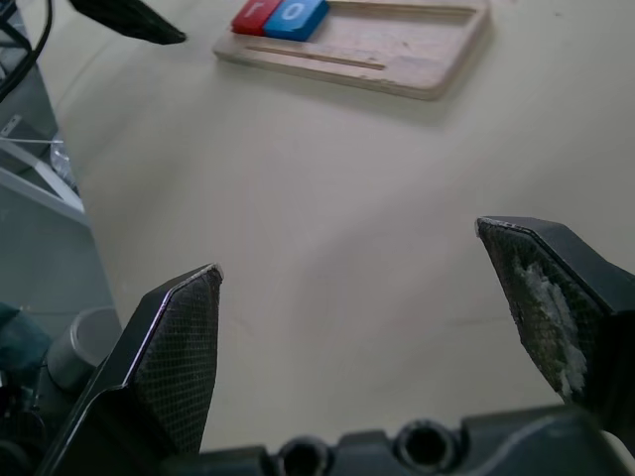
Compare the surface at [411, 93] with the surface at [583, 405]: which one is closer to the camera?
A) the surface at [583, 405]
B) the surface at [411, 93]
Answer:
A) the surface at [583, 405]
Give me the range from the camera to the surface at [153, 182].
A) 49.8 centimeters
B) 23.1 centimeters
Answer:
B) 23.1 centimeters
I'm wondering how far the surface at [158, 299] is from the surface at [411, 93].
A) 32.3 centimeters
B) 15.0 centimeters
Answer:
B) 15.0 centimeters
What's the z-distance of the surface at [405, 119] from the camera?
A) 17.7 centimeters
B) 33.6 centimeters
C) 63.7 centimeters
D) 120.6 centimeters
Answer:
A) 17.7 centimeters
